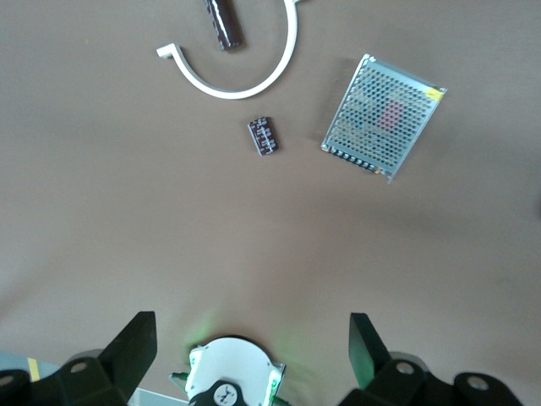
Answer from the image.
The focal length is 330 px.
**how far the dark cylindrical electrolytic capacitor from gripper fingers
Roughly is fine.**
approx 367 mm

